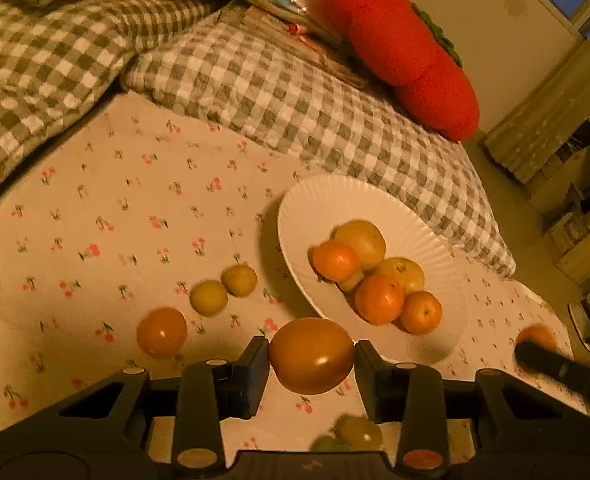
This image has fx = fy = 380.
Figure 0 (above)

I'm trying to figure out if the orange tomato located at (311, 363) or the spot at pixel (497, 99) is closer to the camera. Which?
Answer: The orange tomato located at (311, 363)
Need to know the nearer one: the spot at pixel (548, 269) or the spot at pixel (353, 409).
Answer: The spot at pixel (353, 409)
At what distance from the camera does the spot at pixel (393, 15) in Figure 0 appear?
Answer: 45.7 cm
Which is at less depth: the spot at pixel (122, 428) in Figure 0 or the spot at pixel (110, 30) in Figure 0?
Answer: The spot at pixel (122, 428) in Figure 0
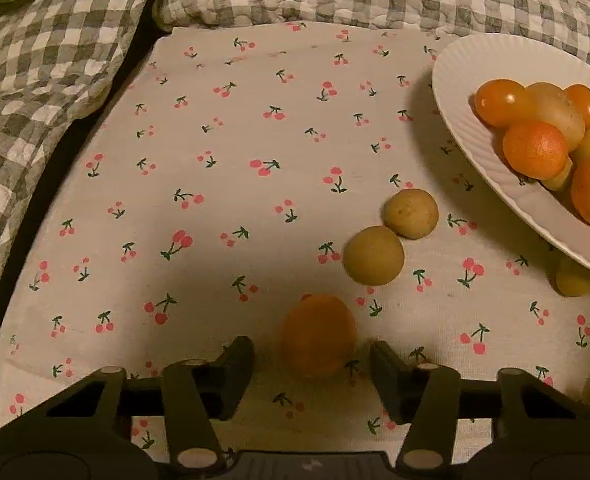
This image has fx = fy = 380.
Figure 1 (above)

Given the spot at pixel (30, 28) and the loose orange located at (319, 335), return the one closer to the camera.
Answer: The loose orange located at (319, 335)
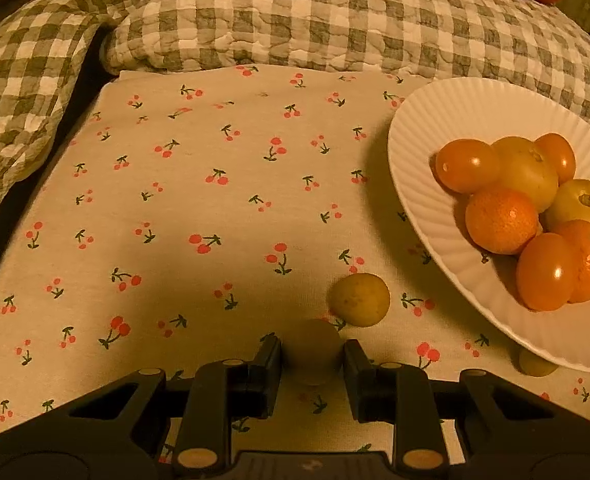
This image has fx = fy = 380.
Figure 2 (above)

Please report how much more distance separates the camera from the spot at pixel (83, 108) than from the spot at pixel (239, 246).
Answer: 6.2 cm
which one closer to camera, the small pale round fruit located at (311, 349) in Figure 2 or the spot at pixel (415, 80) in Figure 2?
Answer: The small pale round fruit located at (311, 349) in Figure 2
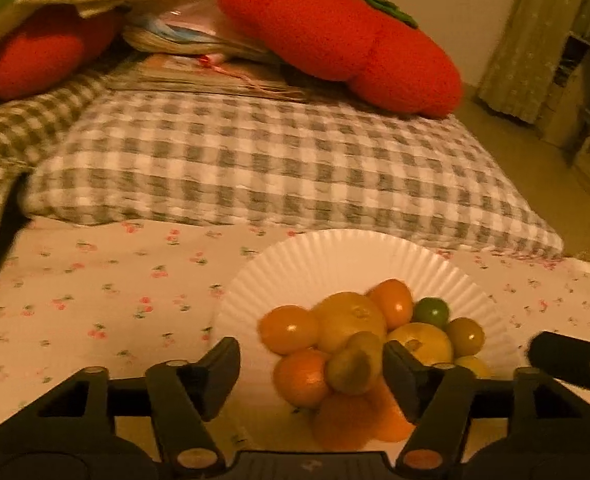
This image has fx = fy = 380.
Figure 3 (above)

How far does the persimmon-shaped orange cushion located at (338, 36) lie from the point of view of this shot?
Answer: 36.0 cm
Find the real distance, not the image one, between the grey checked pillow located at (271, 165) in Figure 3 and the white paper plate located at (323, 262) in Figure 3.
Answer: 10.6 cm
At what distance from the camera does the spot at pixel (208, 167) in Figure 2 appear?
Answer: 22.2 cm
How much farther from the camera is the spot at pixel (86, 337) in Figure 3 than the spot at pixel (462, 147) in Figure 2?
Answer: 6.3 cm
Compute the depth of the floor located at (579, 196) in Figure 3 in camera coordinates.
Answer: 143.2 cm
